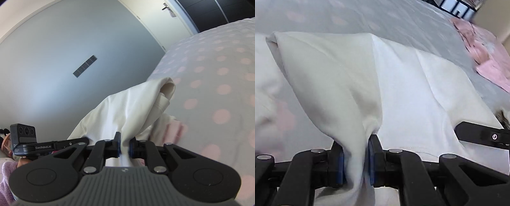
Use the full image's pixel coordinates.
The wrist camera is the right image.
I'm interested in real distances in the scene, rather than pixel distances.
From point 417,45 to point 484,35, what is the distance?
74.0 centimetres

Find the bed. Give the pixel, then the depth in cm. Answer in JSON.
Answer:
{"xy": [297, 0], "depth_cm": 82.2}

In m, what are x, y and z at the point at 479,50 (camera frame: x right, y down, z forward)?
(0.578, -0.298, 1.361)

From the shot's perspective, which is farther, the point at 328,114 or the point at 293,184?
the point at 328,114

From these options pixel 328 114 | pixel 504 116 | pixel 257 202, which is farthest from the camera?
pixel 504 116

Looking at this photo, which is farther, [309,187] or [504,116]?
[504,116]

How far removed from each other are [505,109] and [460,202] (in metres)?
1.114

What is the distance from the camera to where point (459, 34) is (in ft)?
5.067

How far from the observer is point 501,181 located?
0.078 metres

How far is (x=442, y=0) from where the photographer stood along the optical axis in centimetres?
186.7

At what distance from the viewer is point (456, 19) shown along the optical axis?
1662 millimetres

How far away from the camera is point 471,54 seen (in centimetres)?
137.0

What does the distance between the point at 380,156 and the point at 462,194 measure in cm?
4.7

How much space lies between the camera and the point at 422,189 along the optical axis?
0.246ft

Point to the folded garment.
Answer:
(344, 86)

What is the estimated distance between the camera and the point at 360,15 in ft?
3.238

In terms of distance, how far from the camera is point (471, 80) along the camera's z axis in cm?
110.7

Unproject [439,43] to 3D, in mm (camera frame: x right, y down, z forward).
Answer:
(295, -300, 1223)

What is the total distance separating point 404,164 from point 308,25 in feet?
2.447
